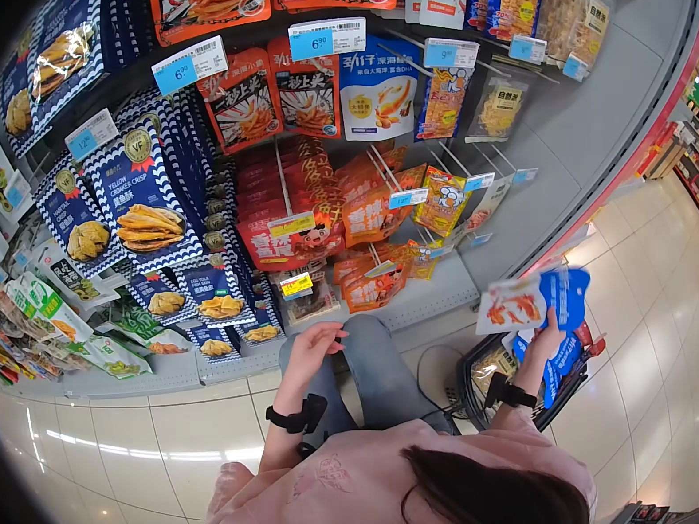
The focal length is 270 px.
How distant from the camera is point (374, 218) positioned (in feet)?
2.249

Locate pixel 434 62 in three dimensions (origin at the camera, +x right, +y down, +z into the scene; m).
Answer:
(0.098, -0.245, 0.256)

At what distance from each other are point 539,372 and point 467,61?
505 mm

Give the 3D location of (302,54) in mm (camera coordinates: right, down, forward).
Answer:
(-55, -215, 220)

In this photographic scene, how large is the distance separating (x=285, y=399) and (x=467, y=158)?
939mm

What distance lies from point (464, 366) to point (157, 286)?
84.0 centimetres

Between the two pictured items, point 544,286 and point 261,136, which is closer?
point 544,286

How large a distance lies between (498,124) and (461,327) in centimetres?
80.9

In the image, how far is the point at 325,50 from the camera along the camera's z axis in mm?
223

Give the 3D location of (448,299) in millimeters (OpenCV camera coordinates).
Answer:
(398, 154, 1043)

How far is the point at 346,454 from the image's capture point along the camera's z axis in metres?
0.264

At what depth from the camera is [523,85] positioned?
448 millimetres

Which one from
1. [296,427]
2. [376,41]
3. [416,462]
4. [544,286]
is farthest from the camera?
[544,286]

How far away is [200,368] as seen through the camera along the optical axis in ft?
3.018

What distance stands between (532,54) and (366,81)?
33.2 centimetres

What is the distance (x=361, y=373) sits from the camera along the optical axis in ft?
1.923

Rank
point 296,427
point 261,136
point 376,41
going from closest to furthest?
point 296,427
point 376,41
point 261,136

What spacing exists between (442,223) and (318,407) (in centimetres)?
61.8

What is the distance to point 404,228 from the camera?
115.0 centimetres

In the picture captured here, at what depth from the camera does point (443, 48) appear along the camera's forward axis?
242 mm

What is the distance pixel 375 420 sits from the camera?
54.4cm

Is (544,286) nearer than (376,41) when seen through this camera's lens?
No
